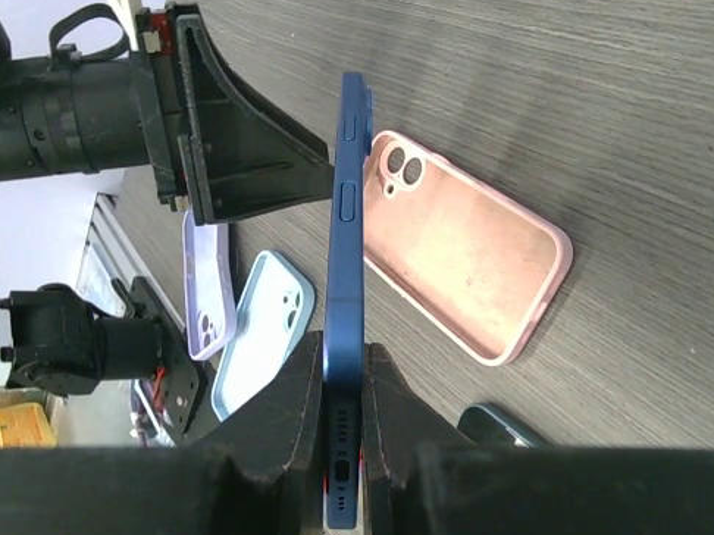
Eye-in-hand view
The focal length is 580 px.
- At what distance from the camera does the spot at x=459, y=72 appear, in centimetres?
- 32.3 cm
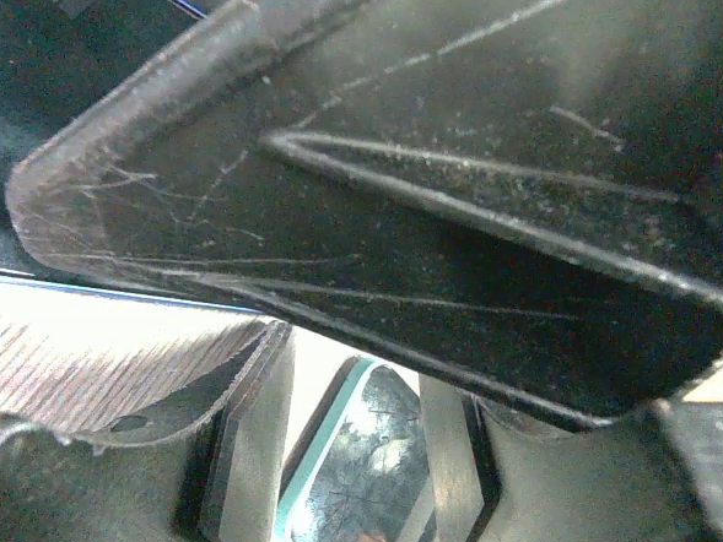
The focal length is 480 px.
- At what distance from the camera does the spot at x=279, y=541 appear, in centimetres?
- 14.8 cm
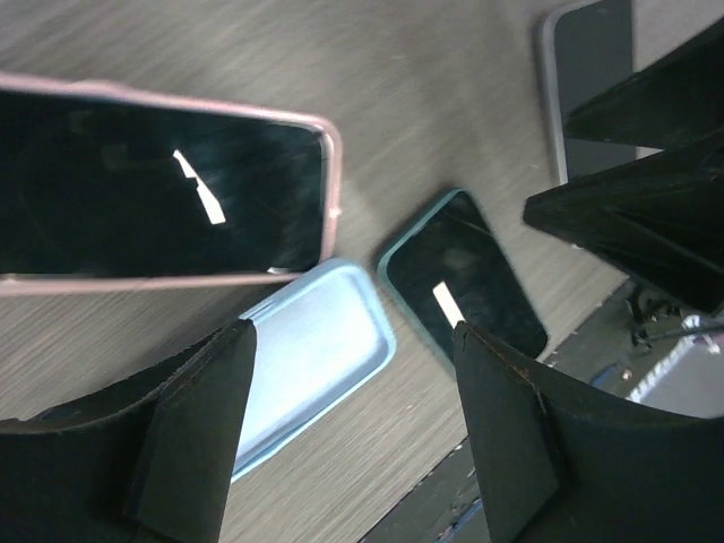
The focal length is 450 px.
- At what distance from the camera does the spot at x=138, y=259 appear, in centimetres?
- 17.8 cm
